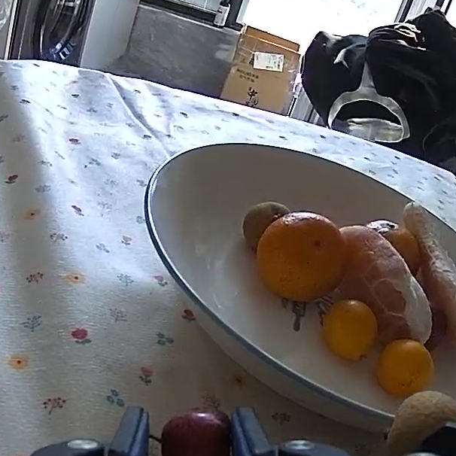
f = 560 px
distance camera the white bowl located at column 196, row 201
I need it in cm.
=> Around 27.8 centimeters.
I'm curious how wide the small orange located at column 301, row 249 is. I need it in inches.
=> Somewhere near 1.6 inches.
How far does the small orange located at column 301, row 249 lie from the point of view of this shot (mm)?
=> It's roughly 252 millimeters from the lens.
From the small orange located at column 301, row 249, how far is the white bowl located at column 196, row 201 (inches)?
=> ~2.3 inches
